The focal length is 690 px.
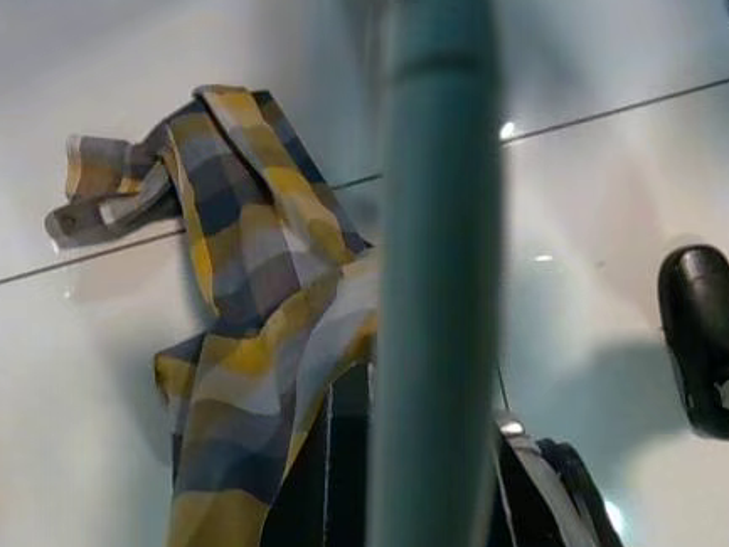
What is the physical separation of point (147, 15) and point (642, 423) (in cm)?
61.7

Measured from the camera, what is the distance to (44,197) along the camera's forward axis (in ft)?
2.13

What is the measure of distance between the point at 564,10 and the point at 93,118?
0.45 m

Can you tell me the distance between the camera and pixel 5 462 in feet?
2.20

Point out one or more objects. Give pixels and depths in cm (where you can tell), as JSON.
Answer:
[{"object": "yellow-grey checked shirt", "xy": [233, 399]}, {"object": "white tiled floor", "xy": [14, 450], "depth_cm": 67.1}, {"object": "teal plastic hanger", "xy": [430, 317]}]

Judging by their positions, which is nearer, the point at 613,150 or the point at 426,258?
the point at 426,258

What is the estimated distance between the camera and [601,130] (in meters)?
0.65

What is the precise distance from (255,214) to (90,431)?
1.088 feet

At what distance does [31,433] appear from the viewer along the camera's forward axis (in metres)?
0.67

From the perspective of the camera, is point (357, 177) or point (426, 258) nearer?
point (426, 258)

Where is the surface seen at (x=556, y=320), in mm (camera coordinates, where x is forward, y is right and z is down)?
(664, 185, 46)

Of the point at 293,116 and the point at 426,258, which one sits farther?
the point at 293,116

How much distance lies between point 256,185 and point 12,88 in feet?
1.01

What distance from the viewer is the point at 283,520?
78 millimetres

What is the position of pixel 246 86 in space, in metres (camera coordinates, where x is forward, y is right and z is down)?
(0.643, -0.113, -0.176)

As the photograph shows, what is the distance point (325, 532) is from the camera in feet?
0.25

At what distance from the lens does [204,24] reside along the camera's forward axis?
63.8 centimetres

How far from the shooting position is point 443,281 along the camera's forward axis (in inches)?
3.96
